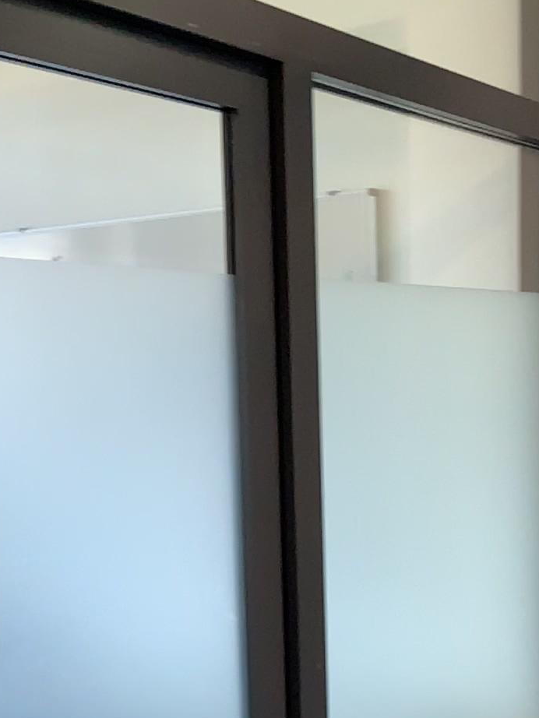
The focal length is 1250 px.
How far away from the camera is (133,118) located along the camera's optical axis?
373cm

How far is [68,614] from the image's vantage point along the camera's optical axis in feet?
5.34

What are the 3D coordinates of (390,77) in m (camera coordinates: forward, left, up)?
(2.19, -0.21, 0.48)

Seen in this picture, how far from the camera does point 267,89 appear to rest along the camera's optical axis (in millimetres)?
1960

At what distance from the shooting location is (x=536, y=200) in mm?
2938

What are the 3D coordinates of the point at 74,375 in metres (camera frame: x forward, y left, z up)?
(1.65, 0.26, -0.02)

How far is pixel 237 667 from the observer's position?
1.92m

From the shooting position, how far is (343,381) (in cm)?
212

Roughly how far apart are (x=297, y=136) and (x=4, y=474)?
0.76 metres

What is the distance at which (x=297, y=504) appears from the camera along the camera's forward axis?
197 cm

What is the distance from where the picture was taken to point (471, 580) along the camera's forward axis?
2.53 m

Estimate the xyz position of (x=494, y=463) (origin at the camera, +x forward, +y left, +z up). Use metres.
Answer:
(2.83, -0.52, -0.24)

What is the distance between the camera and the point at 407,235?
3.21m
